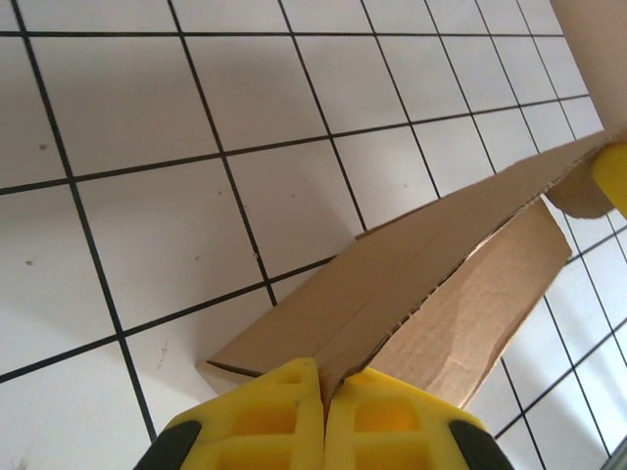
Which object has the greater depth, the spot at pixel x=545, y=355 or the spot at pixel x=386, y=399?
The spot at pixel x=545, y=355

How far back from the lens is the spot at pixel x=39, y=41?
Roughly 9.7 inches

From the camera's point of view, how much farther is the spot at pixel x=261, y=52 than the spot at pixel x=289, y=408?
Roughly 10.0 inches

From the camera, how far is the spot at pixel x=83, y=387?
Roughly 8.5 inches

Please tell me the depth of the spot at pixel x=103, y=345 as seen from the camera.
Roughly 8.9 inches

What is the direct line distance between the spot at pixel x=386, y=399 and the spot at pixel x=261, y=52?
Roughly 12.5 inches

